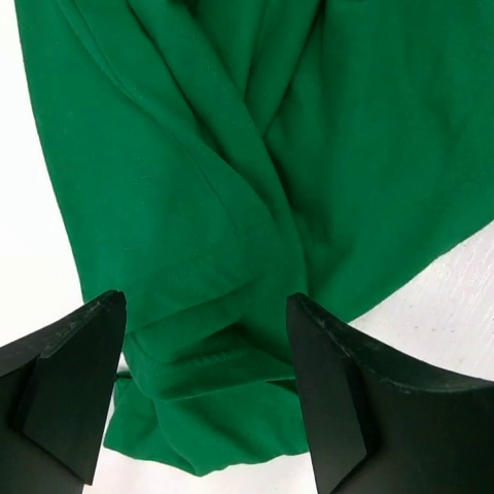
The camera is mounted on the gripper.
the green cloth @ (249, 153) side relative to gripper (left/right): Right
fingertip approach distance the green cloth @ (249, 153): 6.1 cm
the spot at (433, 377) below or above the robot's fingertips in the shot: Below
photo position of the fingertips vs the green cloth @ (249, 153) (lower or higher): Lower
